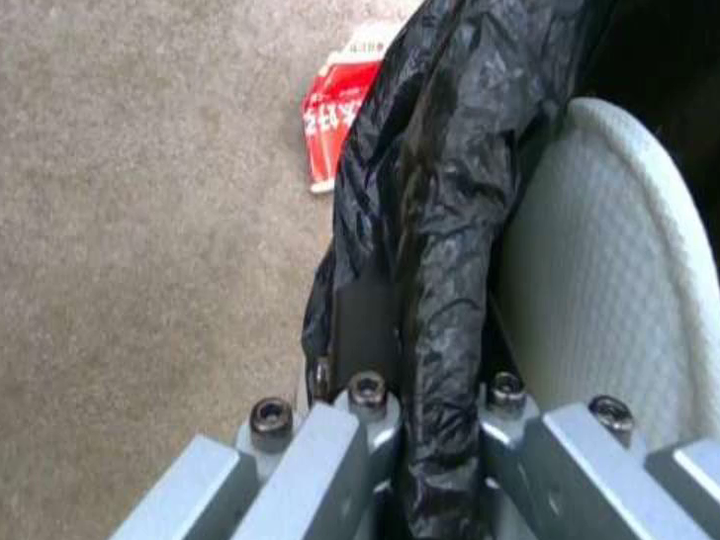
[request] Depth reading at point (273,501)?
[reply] approx. 7.3 centimetres
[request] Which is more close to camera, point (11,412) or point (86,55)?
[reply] point (11,412)
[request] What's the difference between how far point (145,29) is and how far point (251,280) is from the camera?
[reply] approx. 6.3 centimetres
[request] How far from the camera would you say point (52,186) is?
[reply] approx. 39.1 centimetres
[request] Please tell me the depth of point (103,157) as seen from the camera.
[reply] approx. 41.0 centimetres
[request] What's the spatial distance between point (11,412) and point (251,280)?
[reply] approx. 17.9 centimetres
